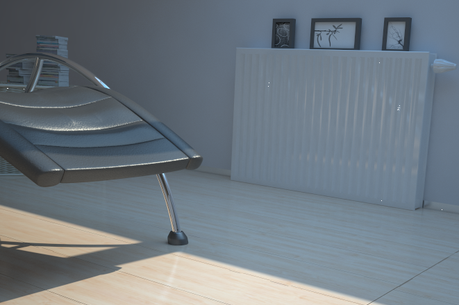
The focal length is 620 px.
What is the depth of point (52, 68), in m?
3.607
